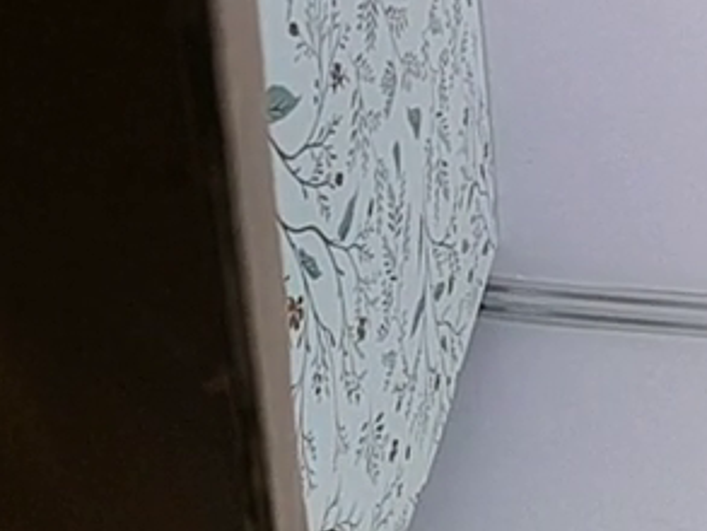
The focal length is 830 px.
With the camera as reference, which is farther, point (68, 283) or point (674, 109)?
point (674, 109)

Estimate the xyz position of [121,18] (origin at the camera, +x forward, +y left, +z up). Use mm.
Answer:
(80, 24, 25)

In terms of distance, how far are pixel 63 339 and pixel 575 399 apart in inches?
26.62

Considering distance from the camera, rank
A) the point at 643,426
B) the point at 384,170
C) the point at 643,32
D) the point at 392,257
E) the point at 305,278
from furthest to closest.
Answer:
1. the point at 643,426
2. the point at 643,32
3. the point at 392,257
4. the point at 384,170
5. the point at 305,278

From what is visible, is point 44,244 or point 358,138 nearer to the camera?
point 44,244

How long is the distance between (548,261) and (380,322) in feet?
1.261

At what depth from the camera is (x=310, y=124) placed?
0.338 m

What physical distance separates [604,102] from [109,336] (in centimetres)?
62.5

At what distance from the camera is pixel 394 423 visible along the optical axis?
0.520 metres

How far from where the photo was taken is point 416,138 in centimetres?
49.3

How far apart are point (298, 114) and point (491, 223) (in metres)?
0.454

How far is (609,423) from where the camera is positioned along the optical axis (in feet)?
2.315

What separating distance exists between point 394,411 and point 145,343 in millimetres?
423

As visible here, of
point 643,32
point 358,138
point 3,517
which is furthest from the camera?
point 643,32

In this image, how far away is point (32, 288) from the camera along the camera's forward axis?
107 mm

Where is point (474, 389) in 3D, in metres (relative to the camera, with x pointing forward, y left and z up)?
(0.760, -0.112, -0.117)

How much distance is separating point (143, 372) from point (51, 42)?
0.046 meters

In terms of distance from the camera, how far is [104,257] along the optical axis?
0.099 meters

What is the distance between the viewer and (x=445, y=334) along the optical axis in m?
0.622

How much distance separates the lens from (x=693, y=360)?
0.744m

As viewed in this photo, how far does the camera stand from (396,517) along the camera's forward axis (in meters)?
0.561

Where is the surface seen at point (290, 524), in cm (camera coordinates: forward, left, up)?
(7.8, 0.6, -2.5)

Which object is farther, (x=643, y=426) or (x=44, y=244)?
(x=643, y=426)
